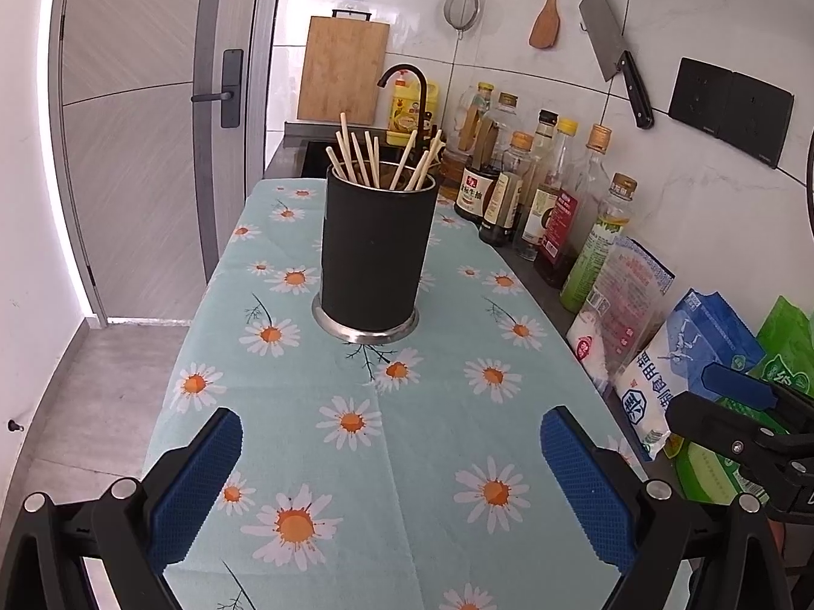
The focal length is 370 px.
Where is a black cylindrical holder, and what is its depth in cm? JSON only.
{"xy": [376, 231], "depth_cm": 32.0}
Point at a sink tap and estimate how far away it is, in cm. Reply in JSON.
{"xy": [410, 68], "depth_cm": 89.4}
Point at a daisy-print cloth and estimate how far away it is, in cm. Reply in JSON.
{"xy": [393, 531], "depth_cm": 23.0}
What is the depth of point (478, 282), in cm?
51.3
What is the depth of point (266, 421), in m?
0.289
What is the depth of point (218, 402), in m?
0.292
